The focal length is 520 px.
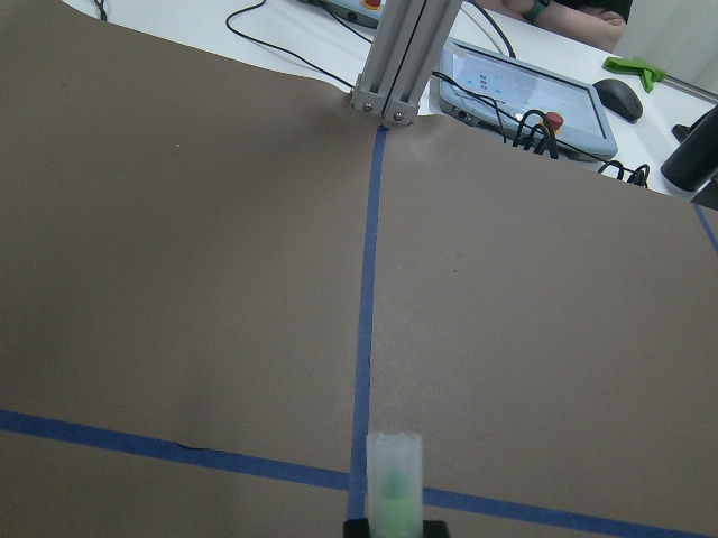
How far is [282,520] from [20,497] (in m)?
0.127

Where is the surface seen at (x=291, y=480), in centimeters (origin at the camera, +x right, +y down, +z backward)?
(-3.8, 11.7, -29.0)

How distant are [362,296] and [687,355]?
294 mm

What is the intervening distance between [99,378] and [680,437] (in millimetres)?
406

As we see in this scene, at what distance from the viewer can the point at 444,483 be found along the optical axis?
314 mm

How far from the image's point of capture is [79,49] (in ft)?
1.552

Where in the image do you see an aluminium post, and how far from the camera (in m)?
(393, 56), 0.490 m

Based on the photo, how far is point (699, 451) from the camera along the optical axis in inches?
15.24

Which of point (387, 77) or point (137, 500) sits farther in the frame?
point (387, 77)

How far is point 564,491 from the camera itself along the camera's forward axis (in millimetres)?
334

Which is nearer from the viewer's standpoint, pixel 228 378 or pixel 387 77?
pixel 228 378

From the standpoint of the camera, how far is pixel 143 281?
0.341 m

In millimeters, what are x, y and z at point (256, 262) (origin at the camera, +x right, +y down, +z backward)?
(-75, -6, -378)

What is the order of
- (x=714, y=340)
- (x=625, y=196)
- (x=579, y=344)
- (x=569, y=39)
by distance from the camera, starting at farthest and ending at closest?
1. (x=569, y=39)
2. (x=625, y=196)
3. (x=714, y=340)
4. (x=579, y=344)

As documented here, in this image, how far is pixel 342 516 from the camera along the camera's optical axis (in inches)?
11.26

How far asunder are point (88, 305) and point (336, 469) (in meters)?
0.181

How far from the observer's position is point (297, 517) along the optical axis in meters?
0.279

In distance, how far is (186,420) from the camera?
294 mm
